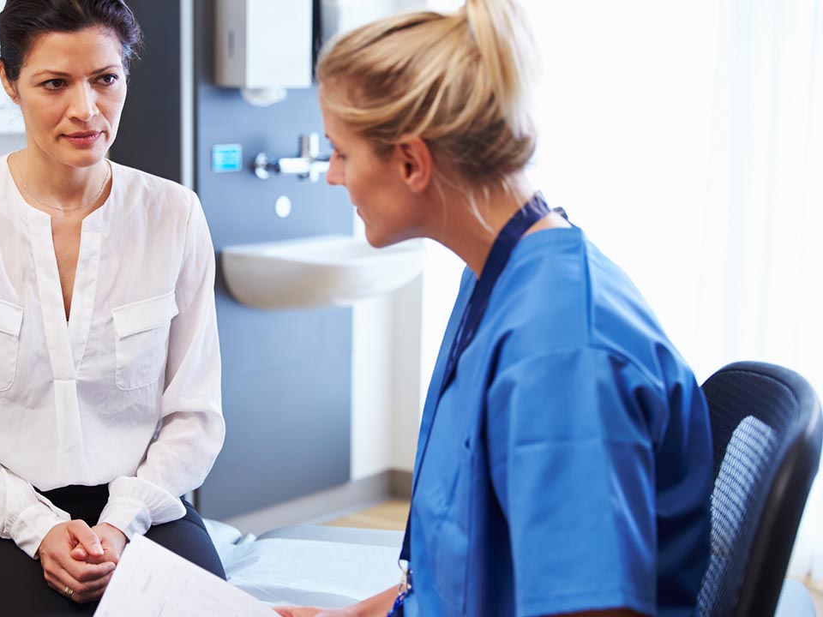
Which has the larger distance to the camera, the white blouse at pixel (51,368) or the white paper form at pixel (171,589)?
the white blouse
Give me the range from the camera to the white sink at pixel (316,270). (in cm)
345.5 cm
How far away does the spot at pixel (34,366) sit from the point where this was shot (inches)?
91.7 in
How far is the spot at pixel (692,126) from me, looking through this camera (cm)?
350.8 cm
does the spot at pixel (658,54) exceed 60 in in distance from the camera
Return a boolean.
true
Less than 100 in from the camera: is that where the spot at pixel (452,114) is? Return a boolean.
true
